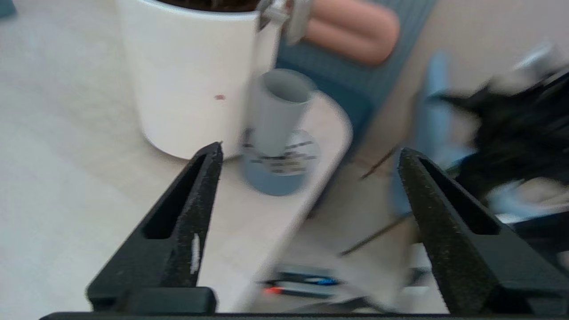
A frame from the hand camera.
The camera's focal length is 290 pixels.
Which lies at the greater depth: the point at (231, 90) or the point at (369, 257)? Return JSON. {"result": "point at (369, 257)"}
Which lies at the greater depth: the point at (13, 105) or the point at (51, 191)? Return JSON. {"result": "point at (13, 105)"}
Which lies at the greater depth: the point at (274, 220) or the point at (4, 79)? Return JSON. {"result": "point at (4, 79)"}
Along the viewing direction, how far away is the point at (111, 74)? Give it in inches. Return JSON. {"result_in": 23.9}
Calculate the distance from the point at (231, 90) to the point at (51, 191). Give it in inches. Return JSON. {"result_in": 11.2}
